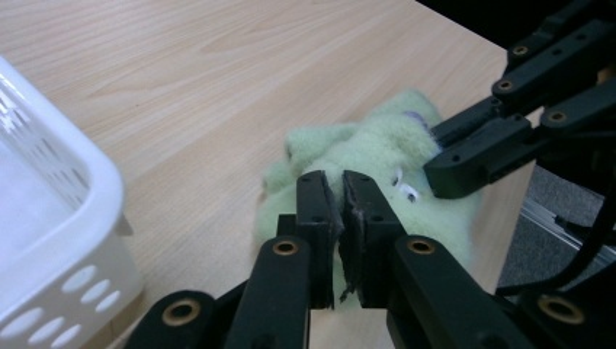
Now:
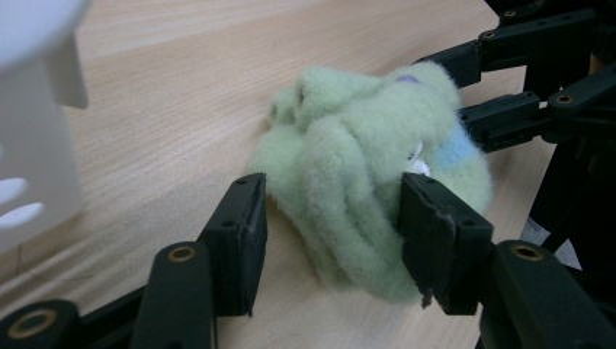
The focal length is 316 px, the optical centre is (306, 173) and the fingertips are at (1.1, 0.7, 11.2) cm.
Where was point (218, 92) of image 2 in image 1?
[222, 177]
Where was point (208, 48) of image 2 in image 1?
[209, 146]
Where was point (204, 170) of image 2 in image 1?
[221, 240]
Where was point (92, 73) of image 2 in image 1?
[133, 191]
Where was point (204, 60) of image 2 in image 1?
[207, 156]
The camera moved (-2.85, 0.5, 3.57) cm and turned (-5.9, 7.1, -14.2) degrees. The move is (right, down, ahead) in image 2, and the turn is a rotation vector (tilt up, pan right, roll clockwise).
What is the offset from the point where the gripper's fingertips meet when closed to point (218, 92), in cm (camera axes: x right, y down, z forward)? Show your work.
Same point in image 1: (222, 177)
Lens distortion: small
Corrected for the turn = (222, 177) rotated by (5.9, -7.1, 14.2) degrees = (184, 117)
Disparity in x = 184 - 218 = -34 px
Pixels from centre = 184 - 306 = -122 px
Depth = (focal length × move right - pixels from centre × move ahead) / disparity = (316 × (-2.85) - (-122) × 3.57) / (-34) = (-900.6 - (-435.54)) / (-34) = -465.06 / (-34) = 13.7 cm
Right of the camera = (x - centre x) × depth / focal length = (218 - 306) × 13.7 / 316 = -3.8 cm
Down from the camera = (y - centre y) × depth / focal length = (92 - 173) × 13.7 / 316 = -3.5 cm
Offset = (right, down, depth) - fingertips = (-3.8, -3.5, 13.7) - (1.1, 0.7, 11.2) = (-4.9, -4.2, 2.5) cm
Between the fingers? no
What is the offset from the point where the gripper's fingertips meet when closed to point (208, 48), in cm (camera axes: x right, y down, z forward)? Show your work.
Same point in image 1: (209, 146)
Lens distortion: small
Corrected for the turn = (209, 146) rotated by (5.9, -7.1, 14.2) degrees = (177, 81)
Disparity in y = 81 - 48 = 33 px
Pixels from centre = 81 - 173 = -92 px
Depth = (focal length × move down - pixels from centre × move ahead) / disparity = (316 × 0.5 - (-92) × 3.57) / 33 = (158 - (-328.44)) / 33 = 486.44 / 33 = 14.7 cm
Right of the camera = (x - centre x) × depth / focal length = (208 - 306) × 14.7 / 316 = -4.6 cm
Down from the camera = (y - centre y) × depth / focal length = (48 - 173) × 14.7 / 316 = -5.8 cm
Offset = (right, down, depth) - fingertips = (-4.6, -5.8, 14.7) - (1.1, 0.7, 11.2) = (-5.7, -6.5, 3.5) cm
Between the fingers? no
